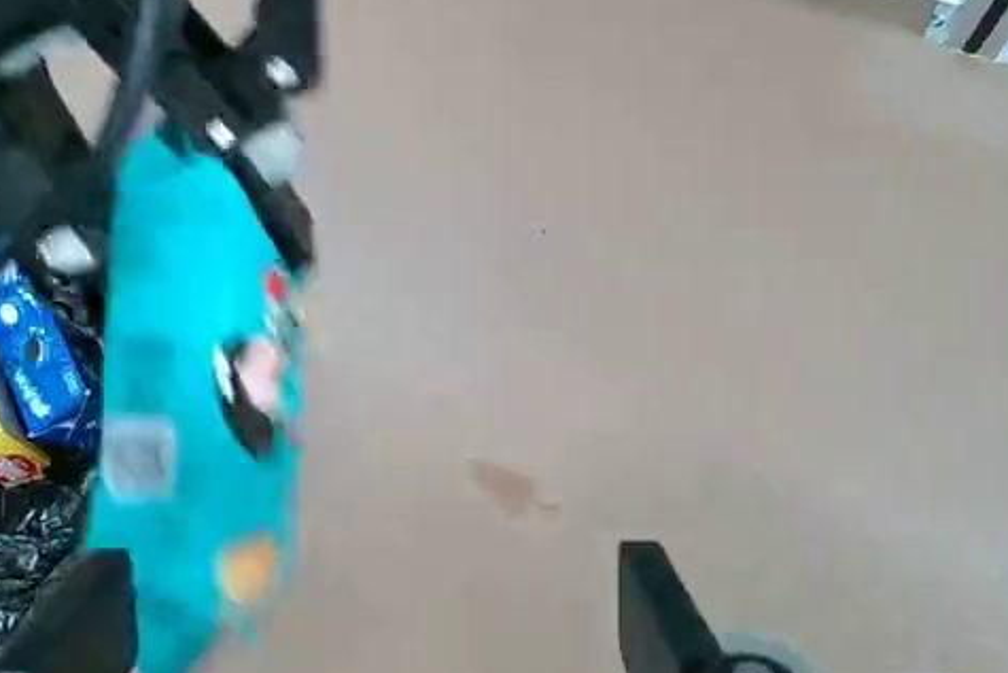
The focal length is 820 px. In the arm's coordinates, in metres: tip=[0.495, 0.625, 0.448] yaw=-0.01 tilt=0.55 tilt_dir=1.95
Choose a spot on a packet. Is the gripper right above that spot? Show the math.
Packet: pixel (196, 410)
Where the gripper would land: (568, 586)
Gap right in the picture ≈ -0.040 m
Gap up in the picture ≈ 0.028 m
Picture right, in the arm's axes = (cos(yaw), sin(yaw)) = (cos(-0.01), sin(-0.01)) = (1.000, -0.010)
Picture up, in the arm's axes = (-sin(yaw), cos(yaw)) = (0.010, 1.000)
Move = gap right × picture right + gap up × picture up = -0.040 × (1.000, -0.010) + 0.028 × (0.010, 1.000) = (-0.040, 0.028) m
New position = tip + move = (0.495, 0.625) + (-0.040, 0.028) = (0.455, 0.653) m
Length of the move = √((-0.040)² + 0.028²) = 0.049 m
Lined up (within 0.02 m)? 0.049 ≥ 0.02, so no
